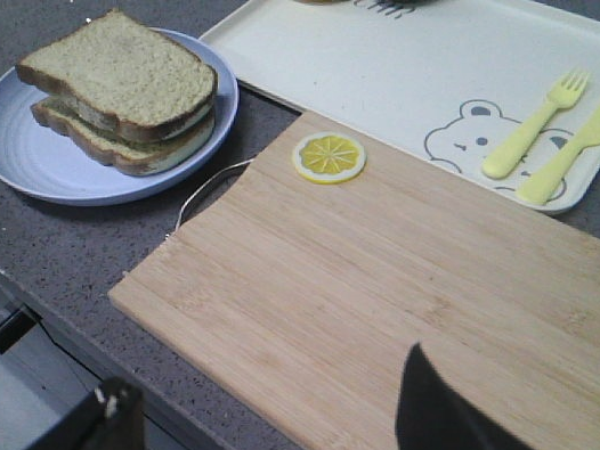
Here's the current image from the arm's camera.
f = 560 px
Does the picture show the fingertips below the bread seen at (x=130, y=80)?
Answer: Yes.
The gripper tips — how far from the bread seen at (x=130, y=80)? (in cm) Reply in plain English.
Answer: Looks like 39.6 centimeters.
